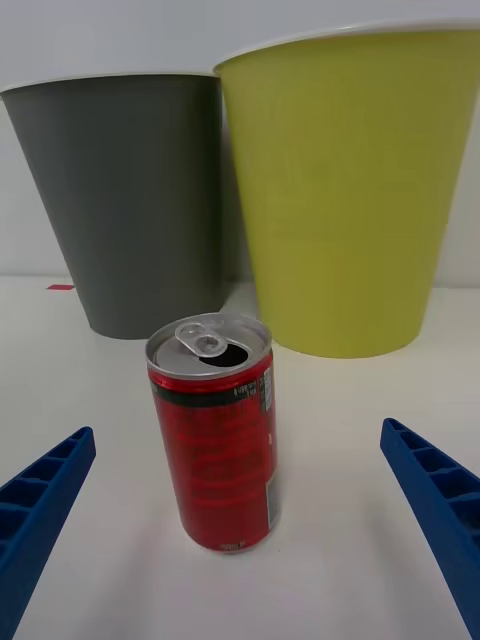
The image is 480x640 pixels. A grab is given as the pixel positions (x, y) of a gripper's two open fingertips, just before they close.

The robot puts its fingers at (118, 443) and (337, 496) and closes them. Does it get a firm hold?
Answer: No

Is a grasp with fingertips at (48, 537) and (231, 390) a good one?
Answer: No

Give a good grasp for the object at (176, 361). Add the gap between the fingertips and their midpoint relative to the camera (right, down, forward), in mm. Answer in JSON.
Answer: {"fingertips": [[130, 411], [297, 388]], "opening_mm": 74, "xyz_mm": [-9, 34, 173]}

